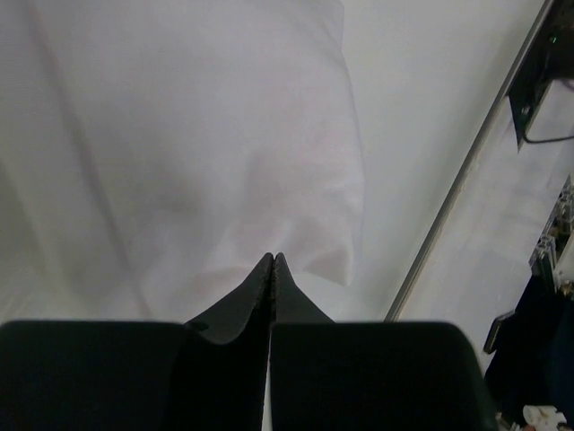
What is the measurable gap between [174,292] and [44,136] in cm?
9.8

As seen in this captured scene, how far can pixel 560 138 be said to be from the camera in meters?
0.645

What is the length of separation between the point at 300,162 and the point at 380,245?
0.172 m

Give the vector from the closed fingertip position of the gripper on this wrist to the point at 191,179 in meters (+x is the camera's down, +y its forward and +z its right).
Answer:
(-0.037, 0.028, -0.042)

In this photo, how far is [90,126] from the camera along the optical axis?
14.4 cm

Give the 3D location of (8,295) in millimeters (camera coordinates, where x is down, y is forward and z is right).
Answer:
(32, 146, -116)

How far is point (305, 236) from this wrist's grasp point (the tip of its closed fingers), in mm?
62

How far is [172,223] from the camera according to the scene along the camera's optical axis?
0.588 ft

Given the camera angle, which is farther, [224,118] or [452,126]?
[452,126]

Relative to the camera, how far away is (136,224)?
0.168 m

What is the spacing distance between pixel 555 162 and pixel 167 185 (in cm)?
78.1

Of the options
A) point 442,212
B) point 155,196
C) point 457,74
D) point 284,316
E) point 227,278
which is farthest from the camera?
point 442,212

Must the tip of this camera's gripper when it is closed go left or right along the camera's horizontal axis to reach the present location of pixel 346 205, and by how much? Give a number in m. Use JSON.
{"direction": "right", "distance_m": 0.042}

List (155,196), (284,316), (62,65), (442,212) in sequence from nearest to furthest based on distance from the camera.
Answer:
1. (284,316)
2. (62,65)
3. (155,196)
4. (442,212)

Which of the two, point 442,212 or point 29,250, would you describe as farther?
point 442,212

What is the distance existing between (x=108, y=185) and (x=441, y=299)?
0.451 m

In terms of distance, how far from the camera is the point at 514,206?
0.578 m

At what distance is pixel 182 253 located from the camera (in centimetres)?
18.8

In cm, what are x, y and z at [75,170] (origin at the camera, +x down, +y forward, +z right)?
(-2.0, 14.6, -8.8)

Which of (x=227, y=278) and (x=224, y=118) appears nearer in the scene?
(x=224, y=118)

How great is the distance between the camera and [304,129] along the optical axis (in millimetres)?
194

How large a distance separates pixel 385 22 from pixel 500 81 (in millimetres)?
246

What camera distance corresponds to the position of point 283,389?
3.0 cm

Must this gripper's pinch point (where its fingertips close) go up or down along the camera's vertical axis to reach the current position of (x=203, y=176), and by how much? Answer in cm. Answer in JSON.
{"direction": "up", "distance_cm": 3.8}

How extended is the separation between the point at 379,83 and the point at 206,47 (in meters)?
0.150

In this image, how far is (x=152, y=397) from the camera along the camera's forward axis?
30 millimetres

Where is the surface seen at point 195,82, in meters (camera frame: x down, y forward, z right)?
(-0.064, 0.165, -0.043)
